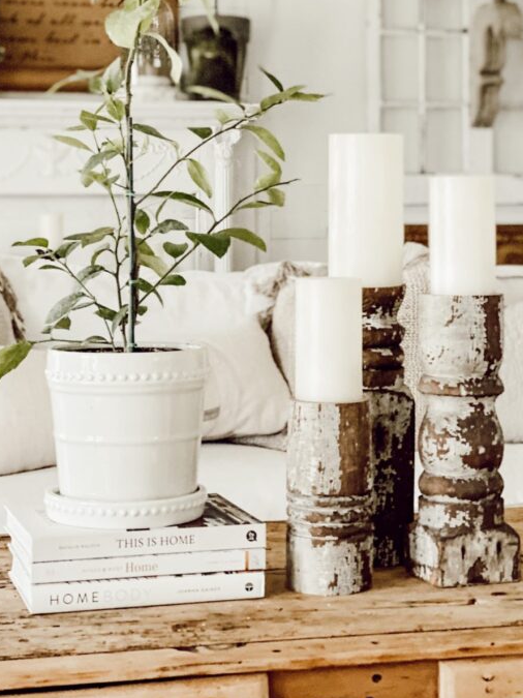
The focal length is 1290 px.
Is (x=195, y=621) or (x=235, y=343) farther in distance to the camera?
(x=235, y=343)

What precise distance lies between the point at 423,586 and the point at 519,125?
4.18m

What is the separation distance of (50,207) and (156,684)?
146 inches

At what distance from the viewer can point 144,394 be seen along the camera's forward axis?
1319 millimetres

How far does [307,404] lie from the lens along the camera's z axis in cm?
131

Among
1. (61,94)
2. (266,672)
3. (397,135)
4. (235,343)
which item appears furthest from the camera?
(61,94)

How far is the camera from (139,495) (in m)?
1.34

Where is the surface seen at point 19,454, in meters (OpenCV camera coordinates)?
(-0.44, 0.19, 2.35)

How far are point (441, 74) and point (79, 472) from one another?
4.15m

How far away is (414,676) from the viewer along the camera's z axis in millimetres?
1222

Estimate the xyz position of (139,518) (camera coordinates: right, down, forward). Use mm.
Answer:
(-126, 174, 1329)

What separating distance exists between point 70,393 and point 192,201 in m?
0.25

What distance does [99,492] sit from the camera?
133cm

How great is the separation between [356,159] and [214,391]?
3.87ft

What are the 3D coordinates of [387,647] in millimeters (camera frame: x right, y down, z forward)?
(115, 274, 1198)

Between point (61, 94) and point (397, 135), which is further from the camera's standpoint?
point (61, 94)

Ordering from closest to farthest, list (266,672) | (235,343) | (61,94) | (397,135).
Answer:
1. (266,672)
2. (397,135)
3. (235,343)
4. (61,94)

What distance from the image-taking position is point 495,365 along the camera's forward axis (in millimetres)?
1384

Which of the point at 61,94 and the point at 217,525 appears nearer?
the point at 217,525

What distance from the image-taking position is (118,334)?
2516 mm

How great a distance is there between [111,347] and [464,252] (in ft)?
1.31

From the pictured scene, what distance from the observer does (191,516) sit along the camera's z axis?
4.48 ft

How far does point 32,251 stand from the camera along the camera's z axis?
3.50 m
